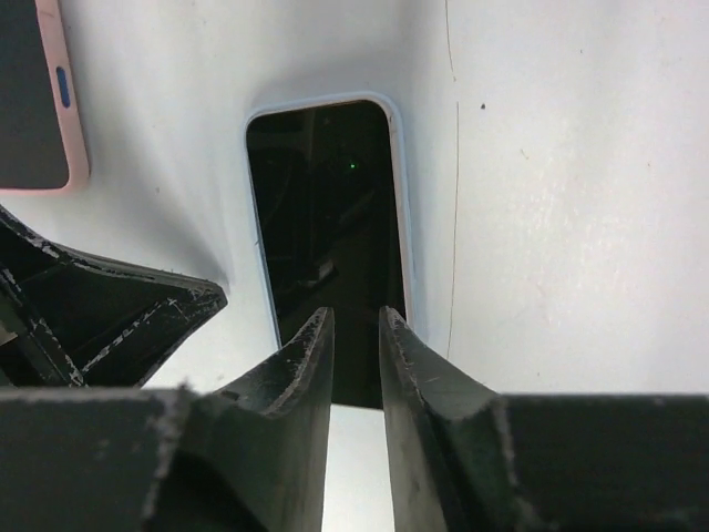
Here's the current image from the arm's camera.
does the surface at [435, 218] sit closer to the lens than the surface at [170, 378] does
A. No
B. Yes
B
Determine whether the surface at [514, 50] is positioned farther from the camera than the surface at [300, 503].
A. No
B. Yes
B
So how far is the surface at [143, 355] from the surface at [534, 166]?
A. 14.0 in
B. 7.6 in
B
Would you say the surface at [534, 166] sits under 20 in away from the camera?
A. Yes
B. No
A
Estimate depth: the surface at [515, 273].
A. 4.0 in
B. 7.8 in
B
